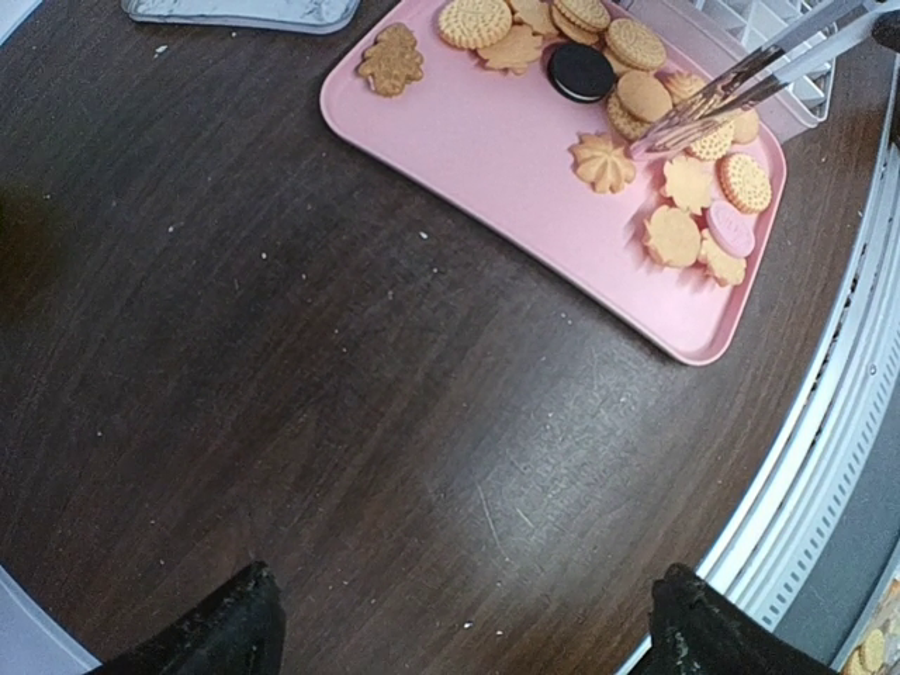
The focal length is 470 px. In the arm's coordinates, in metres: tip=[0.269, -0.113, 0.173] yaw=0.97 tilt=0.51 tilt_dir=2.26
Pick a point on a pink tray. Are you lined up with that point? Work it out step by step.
Pink tray: pixel (485, 137)
Where the gripper would land: (420, 467)
Offset right in the image ≈ 0.035 m
Offset up in the image ≈ 0.196 m
Image right, in the arm's axes = (cos(yaw), sin(yaw)) = (cos(0.97), sin(0.97)) = (0.565, 0.825)
Image up, in the arm's axes = (-sin(yaw), cos(yaw)) = (-0.825, 0.565)
Move = offset right · image right + offset up · image up = 0.035 · (0.565, 0.825) + 0.196 · (-0.825, 0.565) = (-0.142, 0.140) m
Goal = tip + move = (0.269, -0.113) + (-0.142, 0.140) = (0.127, 0.027) m
Distance to move = √((-0.142)² + 0.140²) = 0.199 m
Lined up (within 0.02 m)? 0.199 ≥ 0.02, so no
